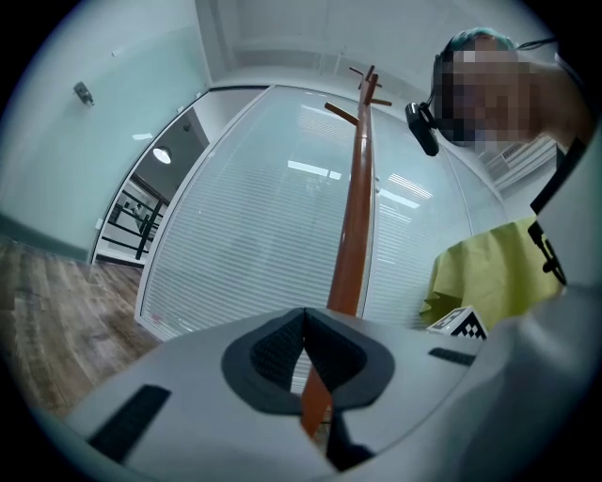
pixel (199, 130) or pixel (324, 185) nearer to camera

pixel (324, 185)

the depth at pixel (275, 200)? Answer in meters. A rough figure will do. Leave out the unit.

0.64

how far away is pixel (268, 277) from the camera in this shot
Answer in meters. A rough figure will do. Leave out the unit.

0.55

Quick one: depth of pixel (258, 171)? Answer in meters. A rough figure will do. Leave out the unit.

0.67

what is distance of pixel (179, 313) to the camera
Answer in meters. A rough figure will do. Leave out the unit.

0.46

What's the z-distance of pixel (208, 289) from the camera? Answer in meters. A rough figure will do. Leave out the unit.

0.51

Taking depth into account, what's the distance between pixel (208, 289) and pixel (199, 130)? Answer in meters. A rough figure will do. Leave out the unit.

1.98

